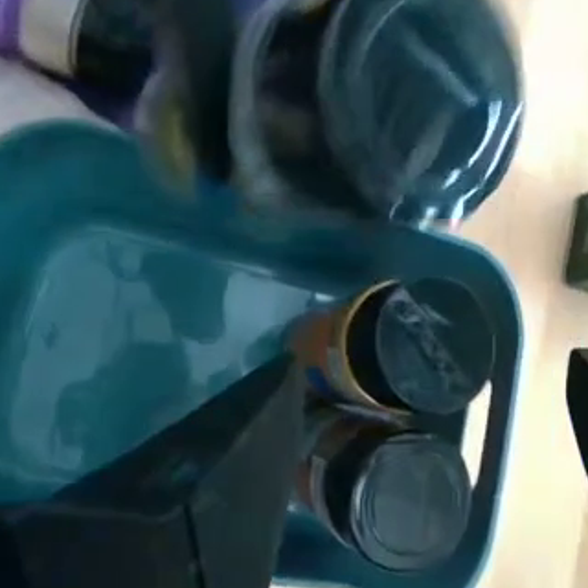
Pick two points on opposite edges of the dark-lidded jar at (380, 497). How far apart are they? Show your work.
Actual size ≈ 4.1 cm
Edge pixels: (366, 559), (397, 425)
Apparent size = √((397 - 366)² + (559 - 425)²) = 138 px
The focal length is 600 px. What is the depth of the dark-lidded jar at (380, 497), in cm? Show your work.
Distance from the camera = focal length · actual size / apparent size = 600 · 4.1 / 138 = 17.8 cm
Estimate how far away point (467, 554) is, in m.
0.227
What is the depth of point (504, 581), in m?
0.304
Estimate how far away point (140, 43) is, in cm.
24.6
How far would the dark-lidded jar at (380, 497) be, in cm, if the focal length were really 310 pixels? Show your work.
Distance from the camera = focal length · actual size / apparent size = 310 · 4.1 / 138 = 9.2 cm
